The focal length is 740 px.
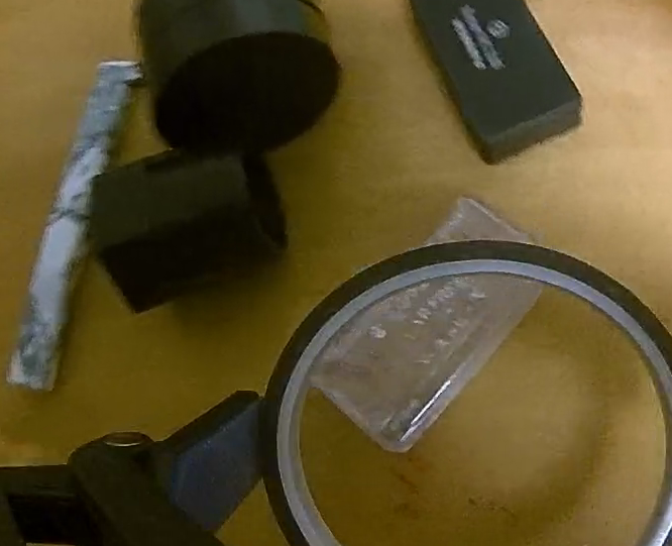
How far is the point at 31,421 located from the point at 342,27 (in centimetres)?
16.9

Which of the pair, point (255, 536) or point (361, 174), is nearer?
point (255, 536)

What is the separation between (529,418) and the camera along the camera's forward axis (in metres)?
0.188

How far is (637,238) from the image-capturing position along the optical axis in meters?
0.193

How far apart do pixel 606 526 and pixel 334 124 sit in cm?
14.3

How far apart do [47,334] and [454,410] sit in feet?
0.436

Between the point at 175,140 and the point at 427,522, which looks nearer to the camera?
the point at 427,522

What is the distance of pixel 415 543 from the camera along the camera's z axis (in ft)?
0.617

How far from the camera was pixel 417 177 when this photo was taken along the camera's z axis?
0.721 feet

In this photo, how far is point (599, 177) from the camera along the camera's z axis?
201mm

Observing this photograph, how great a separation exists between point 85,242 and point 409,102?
118 mm

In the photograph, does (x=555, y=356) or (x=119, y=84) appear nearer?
(x=555, y=356)

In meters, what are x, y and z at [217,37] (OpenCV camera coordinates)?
(-0.032, -0.060, 0.189)

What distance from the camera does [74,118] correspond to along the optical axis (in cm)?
27.6

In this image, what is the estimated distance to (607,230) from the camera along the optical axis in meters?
0.196

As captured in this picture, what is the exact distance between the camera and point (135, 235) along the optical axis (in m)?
0.195

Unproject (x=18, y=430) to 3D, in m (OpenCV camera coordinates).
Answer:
(-0.110, 0.054, 0.241)

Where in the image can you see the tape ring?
(236, 45)
